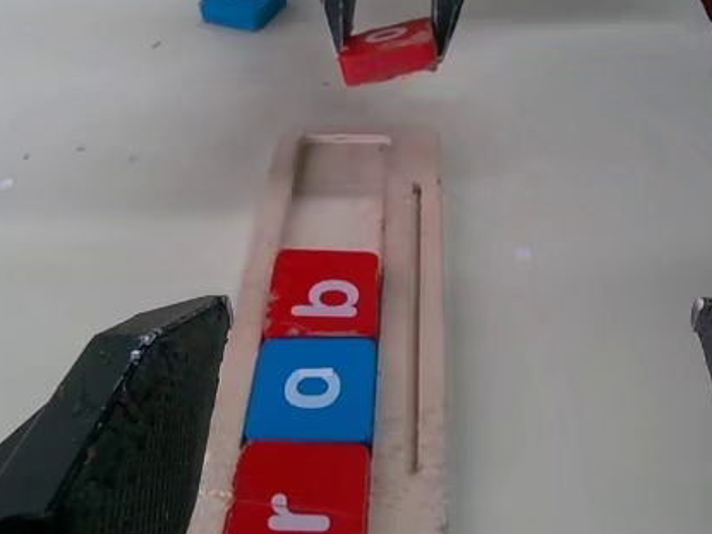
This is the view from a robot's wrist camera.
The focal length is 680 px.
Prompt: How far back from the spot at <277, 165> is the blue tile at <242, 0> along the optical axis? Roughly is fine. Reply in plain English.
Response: Taking the spot at <277, 165> as the reference, the blue tile at <242, 0> is farther away by 7 centimeters.

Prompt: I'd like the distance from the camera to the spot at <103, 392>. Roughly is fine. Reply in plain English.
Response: The spot at <103, 392> is at a depth of 7 centimeters.

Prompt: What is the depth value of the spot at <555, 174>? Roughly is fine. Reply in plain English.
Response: In camera coordinates, the spot at <555, 174> has a depth of 23 centimeters.

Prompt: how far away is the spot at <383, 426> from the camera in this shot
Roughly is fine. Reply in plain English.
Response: From where the picture was taken, the spot at <383, 426> is about 17 centimeters away.

